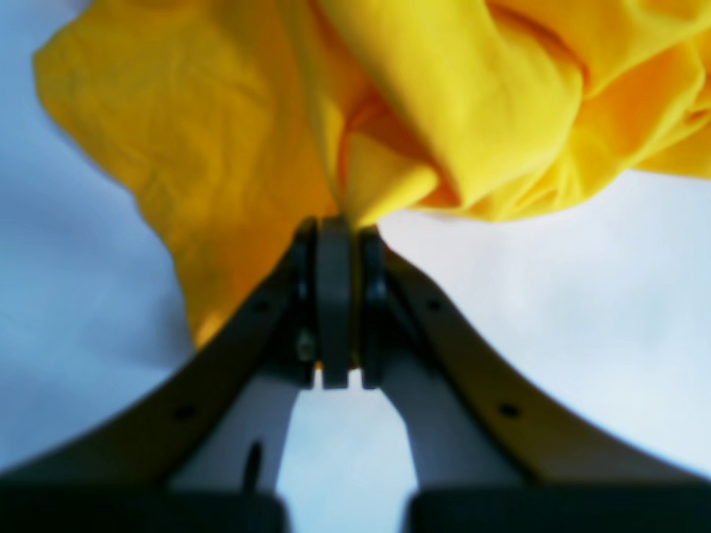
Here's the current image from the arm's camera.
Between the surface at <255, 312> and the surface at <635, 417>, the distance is 19.7 cm.
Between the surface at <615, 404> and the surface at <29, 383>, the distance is 27.2 cm.
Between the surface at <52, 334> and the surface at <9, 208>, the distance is 6.0 cm.
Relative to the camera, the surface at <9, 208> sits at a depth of 17.8 cm.
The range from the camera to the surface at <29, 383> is 18.2 cm.
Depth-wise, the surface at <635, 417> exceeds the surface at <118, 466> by 14.3 cm.
